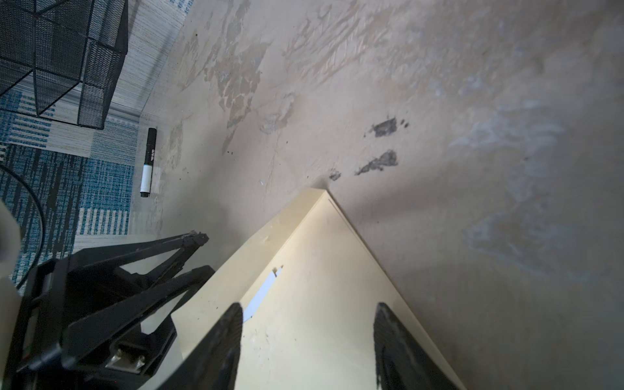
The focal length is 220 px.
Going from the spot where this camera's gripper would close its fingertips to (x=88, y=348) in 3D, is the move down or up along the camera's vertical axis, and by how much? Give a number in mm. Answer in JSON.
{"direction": "down", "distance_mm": 34}

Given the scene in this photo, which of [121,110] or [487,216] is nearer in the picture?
[487,216]

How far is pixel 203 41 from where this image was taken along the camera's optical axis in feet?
1.138

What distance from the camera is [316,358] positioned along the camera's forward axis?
131 mm

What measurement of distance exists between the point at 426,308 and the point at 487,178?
0.057 metres

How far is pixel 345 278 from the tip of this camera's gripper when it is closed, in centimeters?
3.6

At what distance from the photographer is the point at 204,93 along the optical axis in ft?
1.040

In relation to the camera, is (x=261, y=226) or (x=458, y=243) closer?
(x=458, y=243)

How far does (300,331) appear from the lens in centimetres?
14.2

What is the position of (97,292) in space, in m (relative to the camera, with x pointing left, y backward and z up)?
(0.158, -0.163, -0.069)

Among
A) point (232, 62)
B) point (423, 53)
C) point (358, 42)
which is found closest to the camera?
point (423, 53)

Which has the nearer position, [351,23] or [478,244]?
[478,244]

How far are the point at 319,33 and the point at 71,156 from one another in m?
0.833

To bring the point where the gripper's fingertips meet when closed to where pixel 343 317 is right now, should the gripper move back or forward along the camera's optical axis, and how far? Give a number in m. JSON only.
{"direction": "forward", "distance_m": 0.028}

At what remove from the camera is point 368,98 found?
12.9 centimetres

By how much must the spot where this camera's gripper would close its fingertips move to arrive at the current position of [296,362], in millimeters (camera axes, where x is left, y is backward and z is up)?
(8, -46, -51)

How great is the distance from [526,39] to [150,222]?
1.817ft

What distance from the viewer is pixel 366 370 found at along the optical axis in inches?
4.38

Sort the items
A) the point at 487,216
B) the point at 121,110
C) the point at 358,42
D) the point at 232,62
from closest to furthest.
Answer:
the point at 487,216
the point at 358,42
the point at 232,62
the point at 121,110

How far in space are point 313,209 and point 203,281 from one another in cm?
11.9

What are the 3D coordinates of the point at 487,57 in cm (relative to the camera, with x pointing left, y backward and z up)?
(-7.6, -9.2, 5.3)

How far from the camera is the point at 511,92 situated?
8.5 cm

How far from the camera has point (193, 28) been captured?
394 mm

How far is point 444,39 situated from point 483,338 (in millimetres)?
121

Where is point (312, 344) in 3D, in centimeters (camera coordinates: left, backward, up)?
(-0.3, -13.4, -8.6)

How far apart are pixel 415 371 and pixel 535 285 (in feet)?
0.173

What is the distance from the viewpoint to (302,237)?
0.149m
